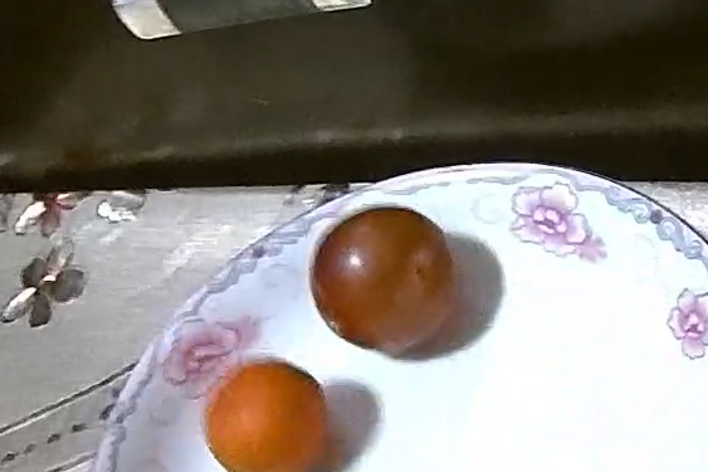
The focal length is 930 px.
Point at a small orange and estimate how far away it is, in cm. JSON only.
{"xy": [267, 410], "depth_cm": 23.4}
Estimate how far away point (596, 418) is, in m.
0.239
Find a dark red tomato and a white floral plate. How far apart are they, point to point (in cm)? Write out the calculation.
Dark red tomato: pixel (385, 291), depth ≈ 24.3 cm
White floral plate: pixel (601, 383), depth ≈ 24.4 cm
Offset across the image ≈ 6.2 cm
Depth offset = 24.4 - 24.3 = 0.1 cm
Total distance = √(offset across the image² + depth offset²) = √(6.2² + 0.1²) = 6.2 cm
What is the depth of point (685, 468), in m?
0.213
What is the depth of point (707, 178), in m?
0.298
